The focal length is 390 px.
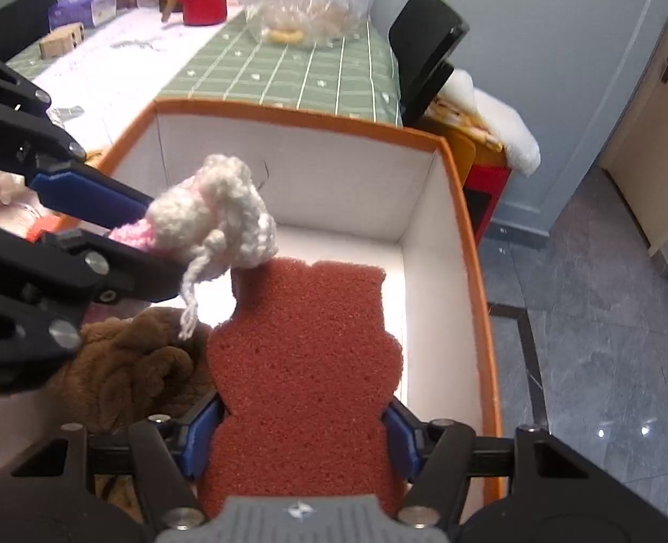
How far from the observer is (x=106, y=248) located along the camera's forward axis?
3.81 inches

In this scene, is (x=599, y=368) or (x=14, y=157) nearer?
(x=14, y=157)

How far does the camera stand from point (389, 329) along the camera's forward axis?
296 mm

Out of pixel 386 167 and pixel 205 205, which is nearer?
pixel 205 205

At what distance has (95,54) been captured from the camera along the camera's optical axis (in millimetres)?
563

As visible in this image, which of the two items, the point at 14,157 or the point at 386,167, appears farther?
the point at 386,167

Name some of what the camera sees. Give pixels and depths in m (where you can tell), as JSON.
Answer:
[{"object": "green checked cloth", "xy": [298, 70], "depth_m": 0.562}, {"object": "white cushion", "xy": [495, 112], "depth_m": 0.878}, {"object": "red cup", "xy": [204, 2], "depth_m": 0.633}, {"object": "red bear-shaped sponge", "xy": [302, 353], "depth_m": 0.132}, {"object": "brown plush toy", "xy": [131, 369]}]

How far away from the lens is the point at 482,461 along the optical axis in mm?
83

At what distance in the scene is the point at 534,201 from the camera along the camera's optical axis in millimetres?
1380

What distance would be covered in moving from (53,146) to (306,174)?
0.214 meters

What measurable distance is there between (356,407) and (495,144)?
86.6 cm

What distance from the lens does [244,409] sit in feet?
0.392

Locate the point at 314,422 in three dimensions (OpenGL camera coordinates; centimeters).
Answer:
(-0.6, -4.8, -12.1)

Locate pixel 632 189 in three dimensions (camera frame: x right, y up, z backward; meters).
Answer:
(1.890, 0.561, -1.976)

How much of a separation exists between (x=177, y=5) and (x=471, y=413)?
38.34 inches

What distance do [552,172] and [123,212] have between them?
1474 millimetres

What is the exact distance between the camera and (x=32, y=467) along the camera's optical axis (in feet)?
0.186

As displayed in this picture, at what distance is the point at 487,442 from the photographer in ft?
0.290
